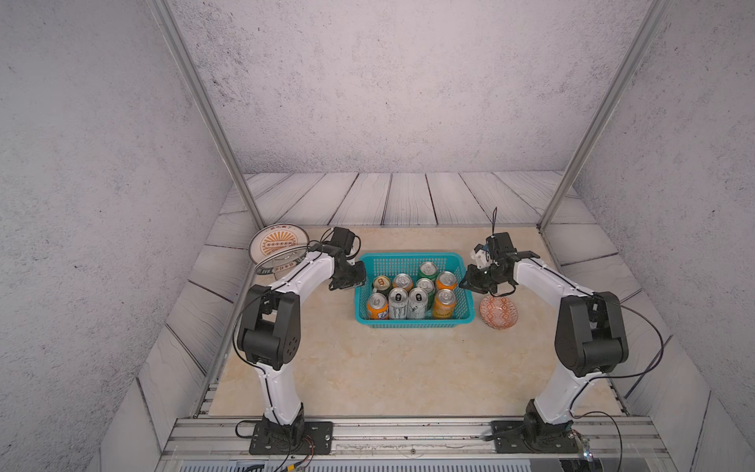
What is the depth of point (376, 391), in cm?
82.5
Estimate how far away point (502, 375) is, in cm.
85.2
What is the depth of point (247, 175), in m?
1.083
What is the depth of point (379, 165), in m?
1.051
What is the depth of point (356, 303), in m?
0.879
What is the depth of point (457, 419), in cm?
79.0
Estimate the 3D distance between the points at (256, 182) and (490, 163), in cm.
85.7
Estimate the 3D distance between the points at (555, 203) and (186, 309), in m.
1.293
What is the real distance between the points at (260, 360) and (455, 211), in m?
0.914
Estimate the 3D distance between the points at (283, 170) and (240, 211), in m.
0.236
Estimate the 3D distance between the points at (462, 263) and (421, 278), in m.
0.158
